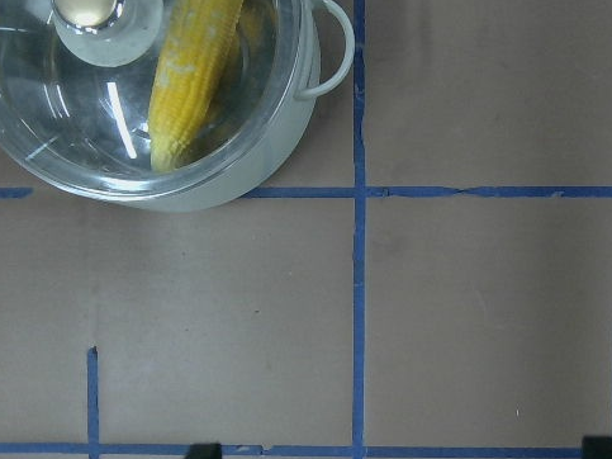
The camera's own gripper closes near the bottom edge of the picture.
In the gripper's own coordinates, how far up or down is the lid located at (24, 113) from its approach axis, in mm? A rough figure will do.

up 119

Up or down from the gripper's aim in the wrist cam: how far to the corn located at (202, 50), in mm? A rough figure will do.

up 166

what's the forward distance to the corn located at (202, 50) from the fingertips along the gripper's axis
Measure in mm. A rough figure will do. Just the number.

295

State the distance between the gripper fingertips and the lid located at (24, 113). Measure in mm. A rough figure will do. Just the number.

391

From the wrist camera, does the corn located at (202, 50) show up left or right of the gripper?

left

